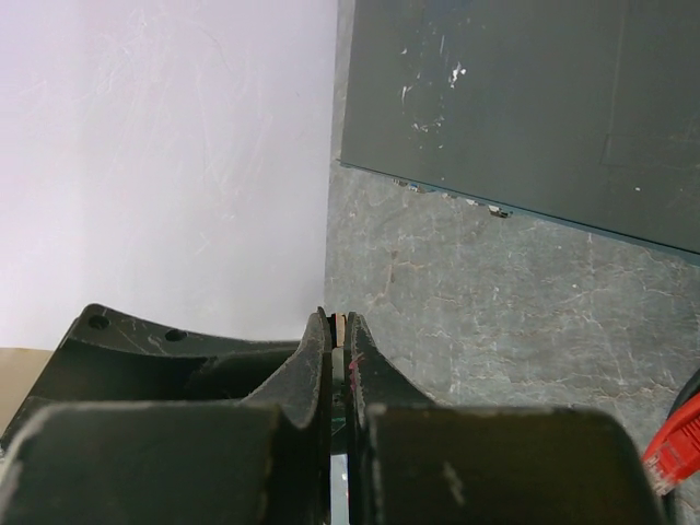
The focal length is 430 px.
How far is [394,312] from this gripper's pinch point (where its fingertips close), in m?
0.340

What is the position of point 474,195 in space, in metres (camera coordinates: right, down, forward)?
(0.081, -0.044, 0.274)

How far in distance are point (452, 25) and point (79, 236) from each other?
0.668 meters

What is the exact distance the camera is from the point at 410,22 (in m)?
0.360

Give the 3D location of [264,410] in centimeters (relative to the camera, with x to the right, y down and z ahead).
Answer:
(-0.7, 1.2, 3.5)

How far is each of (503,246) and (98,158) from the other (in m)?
0.663

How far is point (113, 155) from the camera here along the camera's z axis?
0.696m

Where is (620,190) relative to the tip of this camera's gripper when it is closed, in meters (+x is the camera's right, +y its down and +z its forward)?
(0.115, -0.051, 0.027)

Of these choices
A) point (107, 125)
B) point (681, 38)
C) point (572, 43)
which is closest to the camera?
point (681, 38)

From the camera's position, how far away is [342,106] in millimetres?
671

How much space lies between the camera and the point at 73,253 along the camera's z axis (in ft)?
2.310

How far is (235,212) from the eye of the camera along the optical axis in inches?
30.39

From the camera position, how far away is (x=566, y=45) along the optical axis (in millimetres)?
204

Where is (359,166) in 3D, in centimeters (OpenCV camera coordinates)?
(1.3, -10.7, 47.6)

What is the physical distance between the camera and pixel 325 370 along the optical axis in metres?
0.095

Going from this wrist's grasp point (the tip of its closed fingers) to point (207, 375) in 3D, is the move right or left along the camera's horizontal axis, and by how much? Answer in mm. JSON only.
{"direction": "left", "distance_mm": 61}

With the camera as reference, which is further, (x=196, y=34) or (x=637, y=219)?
(x=196, y=34)

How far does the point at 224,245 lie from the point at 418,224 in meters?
0.454

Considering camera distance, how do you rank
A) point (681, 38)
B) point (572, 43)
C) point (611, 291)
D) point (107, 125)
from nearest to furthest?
point (681, 38)
point (572, 43)
point (611, 291)
point (107, 125)

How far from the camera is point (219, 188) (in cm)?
75.6

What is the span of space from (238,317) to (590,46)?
28.42 inches

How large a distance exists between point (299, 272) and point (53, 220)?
418 millimetres

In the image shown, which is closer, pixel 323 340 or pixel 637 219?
pixel 323 340

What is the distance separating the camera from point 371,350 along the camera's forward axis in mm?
106

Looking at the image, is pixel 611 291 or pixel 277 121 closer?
pixel 611 291

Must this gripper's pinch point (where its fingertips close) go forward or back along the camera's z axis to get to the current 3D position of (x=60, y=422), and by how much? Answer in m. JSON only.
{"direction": "back", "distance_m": 0.115}

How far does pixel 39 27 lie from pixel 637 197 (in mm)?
813
